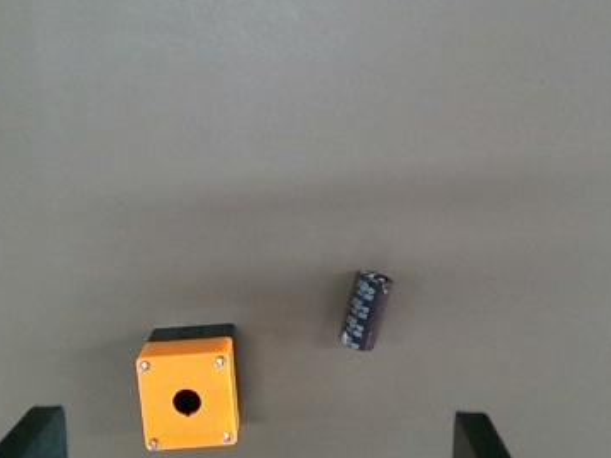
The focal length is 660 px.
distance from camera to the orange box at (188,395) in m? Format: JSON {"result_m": 0.536}
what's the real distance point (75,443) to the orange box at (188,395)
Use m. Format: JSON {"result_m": 0.138}
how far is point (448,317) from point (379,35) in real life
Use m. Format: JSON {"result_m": 0.248}
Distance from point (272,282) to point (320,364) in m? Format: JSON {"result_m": 0.086}
